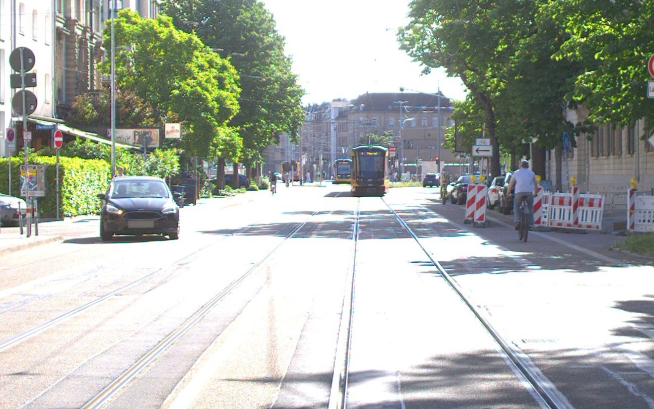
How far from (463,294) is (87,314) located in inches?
204

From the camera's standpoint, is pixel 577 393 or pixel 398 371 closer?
pixel 577 393

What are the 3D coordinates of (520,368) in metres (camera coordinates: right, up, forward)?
(1.54, -1.30, 13.72)

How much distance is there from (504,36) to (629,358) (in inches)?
1712

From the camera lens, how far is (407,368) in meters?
13.5

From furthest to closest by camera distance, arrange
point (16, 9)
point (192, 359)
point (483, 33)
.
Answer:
point (16, 9)
point (483, 33)
point (192, 359)

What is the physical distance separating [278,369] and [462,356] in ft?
6.37

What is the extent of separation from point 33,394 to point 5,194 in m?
41.7

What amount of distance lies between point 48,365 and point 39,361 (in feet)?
0.87

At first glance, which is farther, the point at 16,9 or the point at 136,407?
the point at 16,9

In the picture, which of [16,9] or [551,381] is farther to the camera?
[16,9]

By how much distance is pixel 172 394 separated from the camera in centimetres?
1203

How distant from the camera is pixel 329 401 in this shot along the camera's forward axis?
38.5 ft

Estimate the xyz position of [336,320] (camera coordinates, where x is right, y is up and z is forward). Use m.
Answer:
(0.10, -1.20, 18.06)

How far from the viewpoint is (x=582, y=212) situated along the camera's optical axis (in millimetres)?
48669

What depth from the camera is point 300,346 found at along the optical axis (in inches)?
602

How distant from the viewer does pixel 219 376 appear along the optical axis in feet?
42.8

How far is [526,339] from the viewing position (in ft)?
52.7

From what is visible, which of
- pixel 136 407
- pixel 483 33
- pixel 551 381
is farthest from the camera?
pixel 483 33

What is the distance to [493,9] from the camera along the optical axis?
187ft

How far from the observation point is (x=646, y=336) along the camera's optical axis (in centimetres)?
1641

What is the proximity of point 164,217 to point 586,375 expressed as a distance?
27356 mm

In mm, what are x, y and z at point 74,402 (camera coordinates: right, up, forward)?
(-1693, -1319, 11677)
